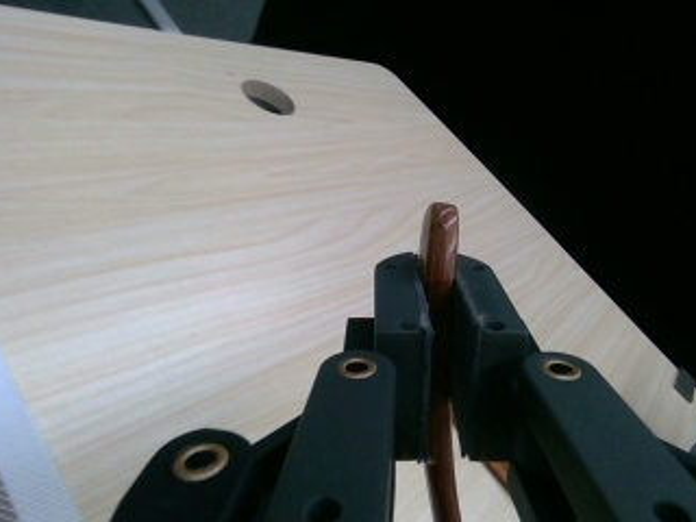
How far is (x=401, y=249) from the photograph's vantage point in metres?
0.37

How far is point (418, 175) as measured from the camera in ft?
1.53

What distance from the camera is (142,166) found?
299 mm

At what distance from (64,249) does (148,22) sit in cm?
176.0

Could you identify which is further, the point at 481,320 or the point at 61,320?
the point at 61,320

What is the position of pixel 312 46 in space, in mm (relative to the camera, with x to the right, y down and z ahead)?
(-117, -720, 1596)

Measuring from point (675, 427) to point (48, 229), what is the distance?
483 millimetres

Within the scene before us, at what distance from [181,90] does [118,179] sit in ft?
0.40

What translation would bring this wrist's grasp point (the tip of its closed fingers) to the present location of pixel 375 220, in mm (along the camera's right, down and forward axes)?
(3, -40, 266)

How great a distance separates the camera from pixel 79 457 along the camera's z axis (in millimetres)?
186

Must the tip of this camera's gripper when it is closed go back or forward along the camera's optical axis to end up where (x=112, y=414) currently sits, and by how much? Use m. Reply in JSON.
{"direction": "forward", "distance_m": 0.088}

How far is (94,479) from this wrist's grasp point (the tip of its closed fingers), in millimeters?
152

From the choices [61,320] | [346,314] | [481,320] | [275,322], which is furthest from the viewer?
[346,314]

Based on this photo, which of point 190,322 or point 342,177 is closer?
point 190,322

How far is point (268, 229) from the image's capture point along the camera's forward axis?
31.5 cm

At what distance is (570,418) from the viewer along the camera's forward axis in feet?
0.19

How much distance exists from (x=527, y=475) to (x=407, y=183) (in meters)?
0.39

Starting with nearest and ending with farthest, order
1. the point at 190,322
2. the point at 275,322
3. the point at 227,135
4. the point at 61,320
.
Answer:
the point at 61,320 < the point at 190,322 < the point at 275,322 < the point at 227,135

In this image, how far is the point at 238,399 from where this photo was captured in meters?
0.23

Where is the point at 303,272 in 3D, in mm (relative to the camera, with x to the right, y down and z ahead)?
(-28, 8, 304)

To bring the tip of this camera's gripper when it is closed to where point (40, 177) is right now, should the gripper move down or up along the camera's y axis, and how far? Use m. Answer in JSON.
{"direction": "up", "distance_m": 0.052}

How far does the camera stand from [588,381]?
64mm

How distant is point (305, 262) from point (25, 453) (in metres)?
0.17

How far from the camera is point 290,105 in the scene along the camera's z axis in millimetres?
436

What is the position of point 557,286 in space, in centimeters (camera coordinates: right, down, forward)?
(21.0, 2.5, 45.5)

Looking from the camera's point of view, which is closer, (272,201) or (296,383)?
(296,383)

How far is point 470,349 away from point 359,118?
437mm
